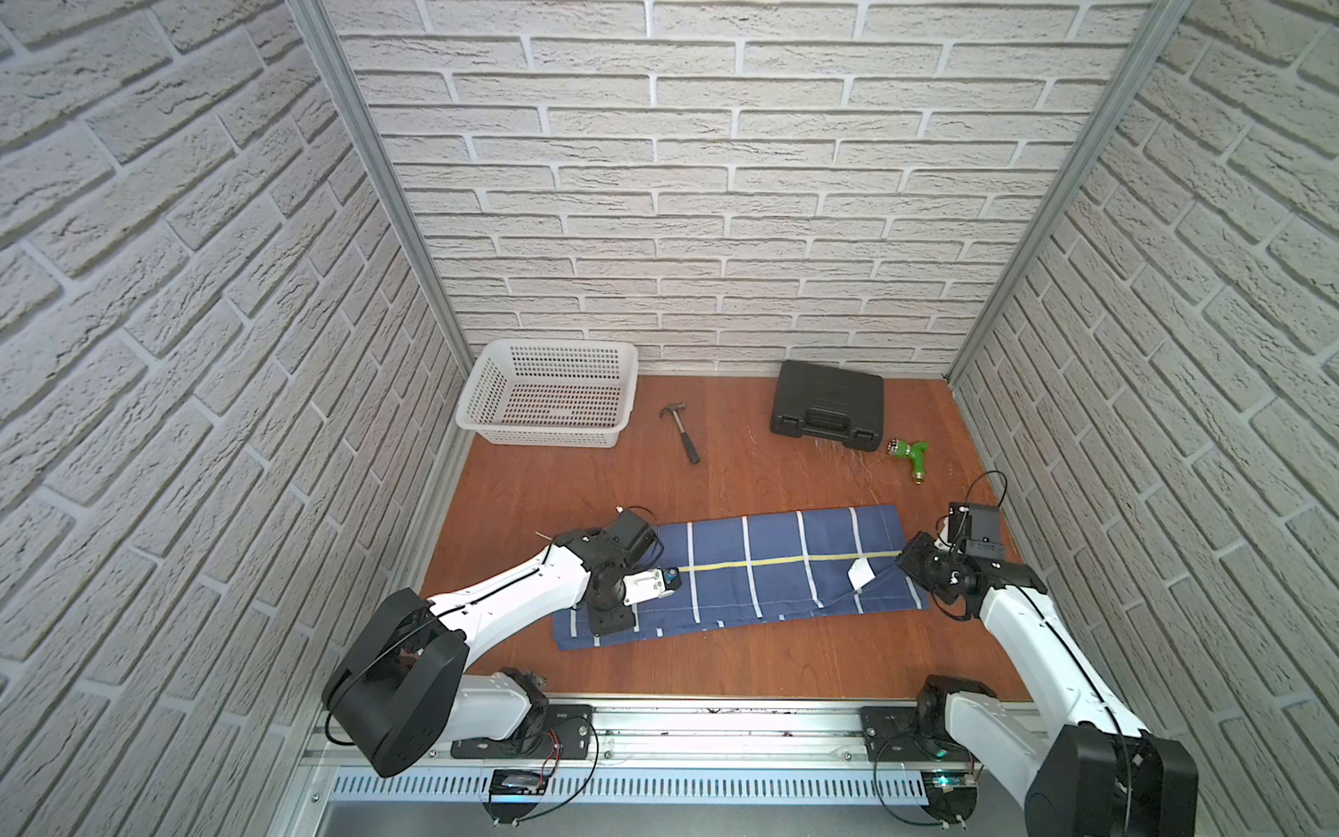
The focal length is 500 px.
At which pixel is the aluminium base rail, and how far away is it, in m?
(751, 743), 0.752 m
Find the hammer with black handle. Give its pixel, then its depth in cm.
(675, 409), 115.0 cm
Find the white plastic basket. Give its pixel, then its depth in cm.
(523, 391), 119.0 cm
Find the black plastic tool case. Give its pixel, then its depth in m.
(846, 405), 1.101 m
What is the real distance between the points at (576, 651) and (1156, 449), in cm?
92.9
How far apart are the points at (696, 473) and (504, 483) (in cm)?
39.6
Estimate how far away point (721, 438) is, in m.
1.123
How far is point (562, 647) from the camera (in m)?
0.841
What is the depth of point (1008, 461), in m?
1.064
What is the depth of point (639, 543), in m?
0.715
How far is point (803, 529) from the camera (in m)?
0.951
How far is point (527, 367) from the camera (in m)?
1.191
